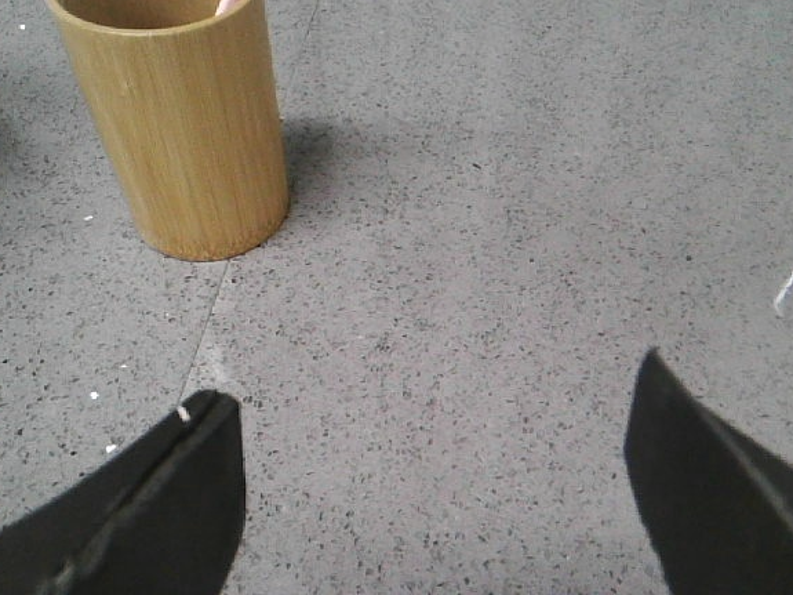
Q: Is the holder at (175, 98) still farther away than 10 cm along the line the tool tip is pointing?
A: yep
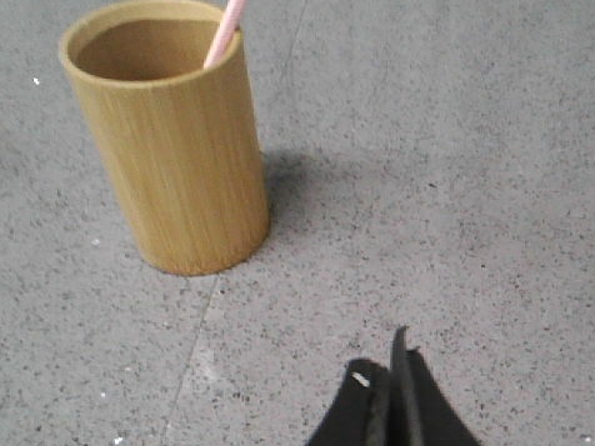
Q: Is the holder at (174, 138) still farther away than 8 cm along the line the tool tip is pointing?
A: yep
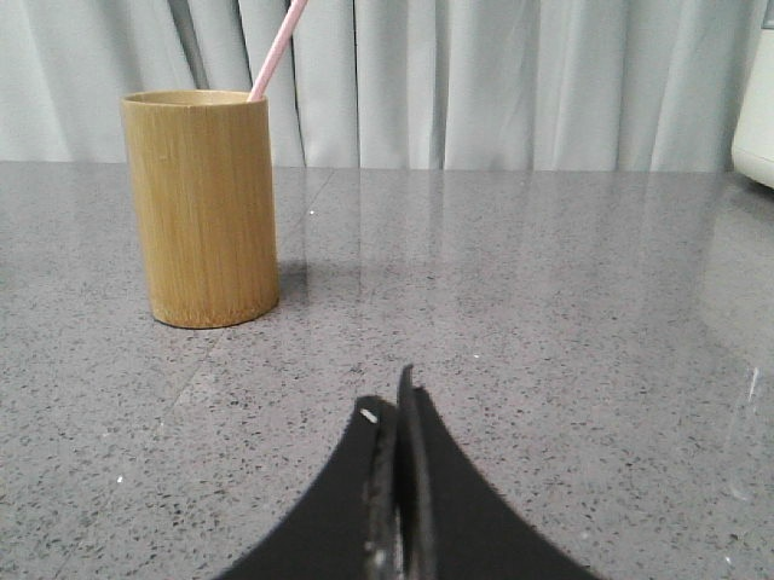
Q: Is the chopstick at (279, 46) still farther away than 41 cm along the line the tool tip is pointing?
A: nope
